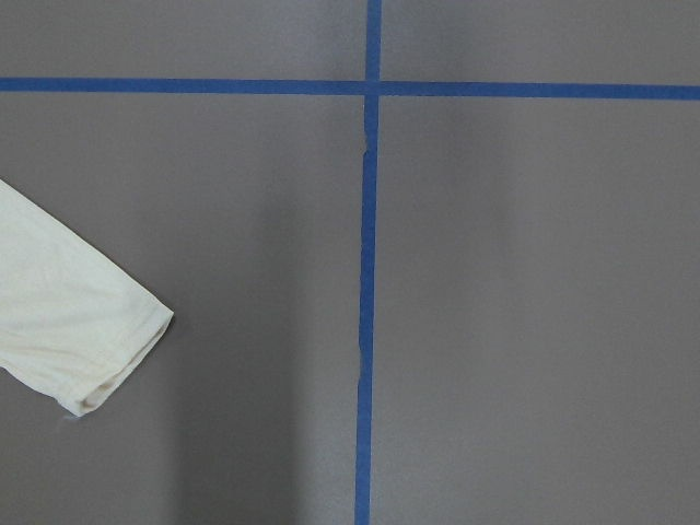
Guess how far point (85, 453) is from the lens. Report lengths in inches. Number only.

13.9

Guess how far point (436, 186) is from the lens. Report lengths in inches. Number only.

13.8

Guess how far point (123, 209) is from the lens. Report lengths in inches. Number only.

14.0

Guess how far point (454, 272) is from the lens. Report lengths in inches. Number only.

13.8

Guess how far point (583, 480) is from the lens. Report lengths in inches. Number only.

13.6

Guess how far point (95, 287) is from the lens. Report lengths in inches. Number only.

13.9

